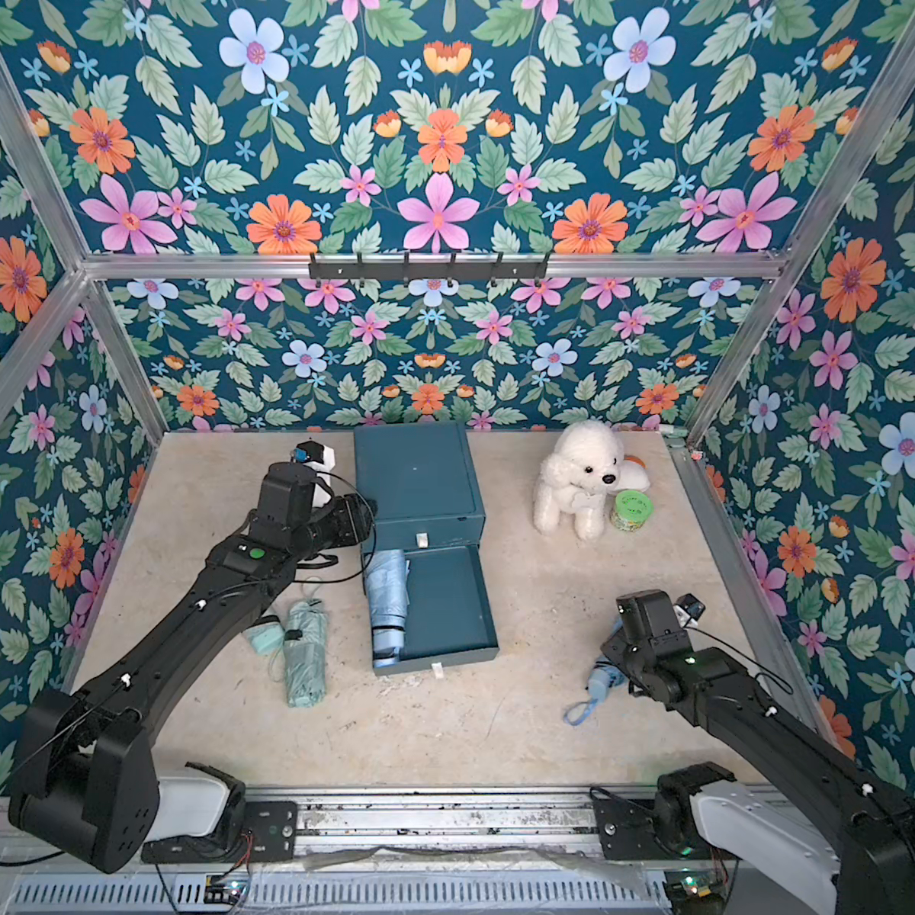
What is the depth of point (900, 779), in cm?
76.6
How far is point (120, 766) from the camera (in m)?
0.400
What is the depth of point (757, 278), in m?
0.951
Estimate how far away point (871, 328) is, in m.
0.803
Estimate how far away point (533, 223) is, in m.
0.912
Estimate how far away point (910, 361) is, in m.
0.744
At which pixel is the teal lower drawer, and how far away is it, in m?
(450, 618), 0.877 m
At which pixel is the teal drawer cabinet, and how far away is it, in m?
(422, 483), 0.858 m
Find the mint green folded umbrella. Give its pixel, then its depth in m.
(306, 623), 0.888 m
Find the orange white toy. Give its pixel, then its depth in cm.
(634, 476), 109.3 cm
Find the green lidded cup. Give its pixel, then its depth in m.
(630, 509), 1.040 m
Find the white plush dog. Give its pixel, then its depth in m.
(574, 479), 0.961 m
